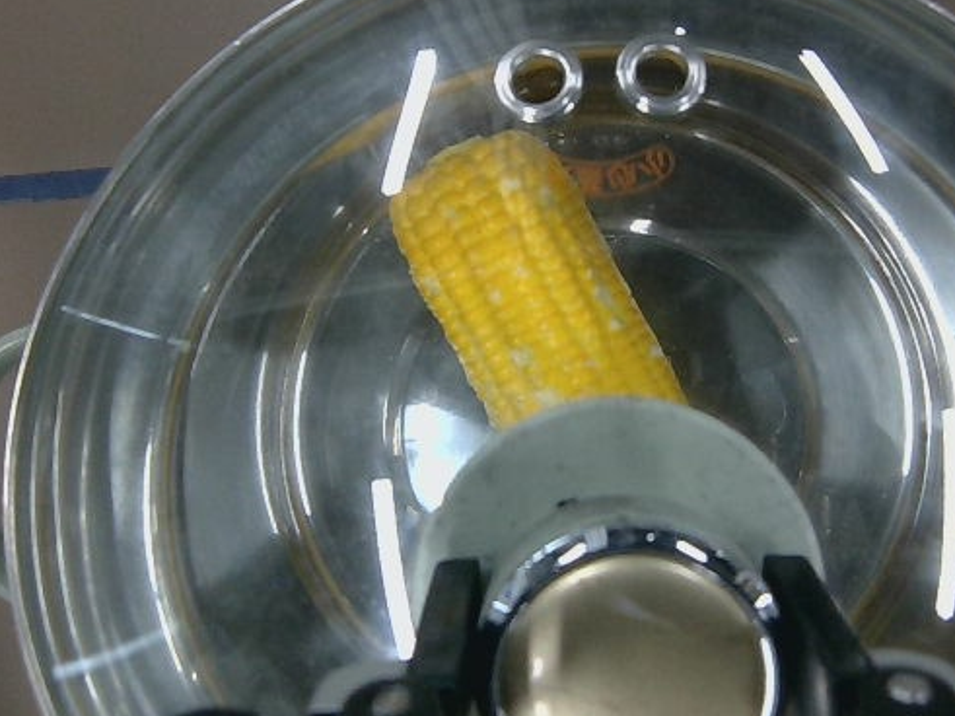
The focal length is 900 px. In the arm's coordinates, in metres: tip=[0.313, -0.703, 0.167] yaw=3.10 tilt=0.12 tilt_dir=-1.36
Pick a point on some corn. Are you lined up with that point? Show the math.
Corn: at (524, 288)
Going straight down, the gripper lands at: (618, 605)
Error right in the picture ≈ -0.019 m
Error up in the picture ≈ 0.056 m
Picture right, in the arm's axes = (cos(yaw), sin(yaw)) = (cos(3.10), sin(3.10)) = (-0.999, 0.042)
Picture up, in the arm's axes = (-sin(yaw), cos(yaw)) = (-0.042, -0.999)
Move = error right · picture right + error up · picture up = -0.019 · (-0.999, 0.042) + 0.056 · (-0.042, -0.999) = (0.017, -0.057) m
New position = tip + move = (0.313, -0.703) + (0.017, -0.057) = (0.330, -0.760) m
Distance to move = √(0.017² + (-0.057)²) = 0.059 m
Lined up (within 0.02 m)? 0.059 ≥ 0.02, so no
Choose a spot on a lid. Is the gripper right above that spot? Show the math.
Lid: at (880, 255)
Going straight down, the gripper lands at: (618, 605)
Error right in the picture ≈ 0.079 m
Error up in the picture ≈ 0.062 m
Picture right, in the arm's axes = (cos(yaw), sin(yaw)) = (cos(3.10), sin(3.10)) = (-0.999, 0.042)
Picture up, in the arm's axes = (-sin(yaw), cos(yaw)) = (-0.042, -0.999)
Move = error right · picture right + error up · picture up = 0.079 · (-0.999, 0.042) + 0.062 · (-0.042, -0.999) = (-0.082, -0.059) m
New position = tip + move = (0.313, -0.703) + (-0.082, -0.059) = (0.231, -0.762) m
Distance to move = √((-0.082)² + (-0.059)²) = 0.101 m
Lined up (within 0.02 m)? 0.101 ≥ 0.02, so no
